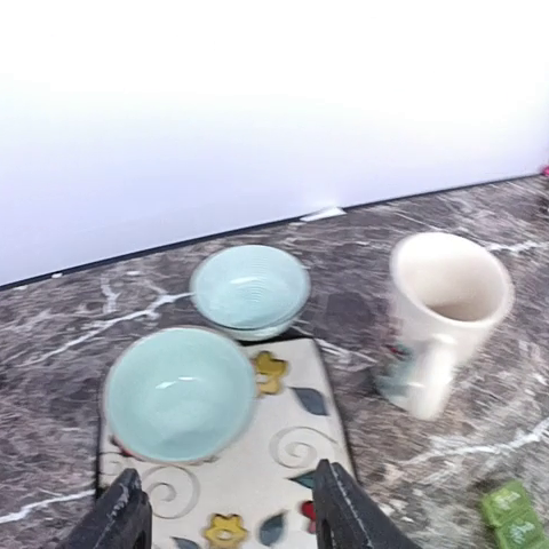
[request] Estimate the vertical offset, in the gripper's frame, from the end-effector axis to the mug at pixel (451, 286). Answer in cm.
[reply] down 3.9
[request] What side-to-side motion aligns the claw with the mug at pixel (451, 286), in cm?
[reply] right 18.6
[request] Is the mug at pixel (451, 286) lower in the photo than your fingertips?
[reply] no
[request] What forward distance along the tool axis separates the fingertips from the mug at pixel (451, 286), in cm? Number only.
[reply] 20.0
